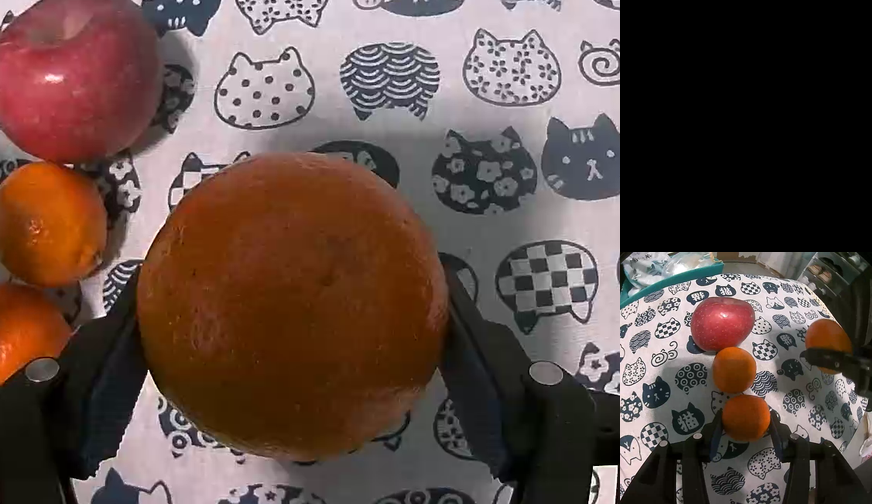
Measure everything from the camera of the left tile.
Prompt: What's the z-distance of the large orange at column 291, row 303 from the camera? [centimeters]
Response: About 8.1 centimeters from the camera.

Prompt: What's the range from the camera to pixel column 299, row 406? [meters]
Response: Its depth is about 0.083 meters.

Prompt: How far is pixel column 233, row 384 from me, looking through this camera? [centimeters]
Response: The depth is 8.3 centimeters.

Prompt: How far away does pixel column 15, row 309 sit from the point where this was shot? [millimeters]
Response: 150 millimeters or so.

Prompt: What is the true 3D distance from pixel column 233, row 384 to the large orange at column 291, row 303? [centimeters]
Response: 1.9 centimeters

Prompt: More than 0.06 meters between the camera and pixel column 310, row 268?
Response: yes

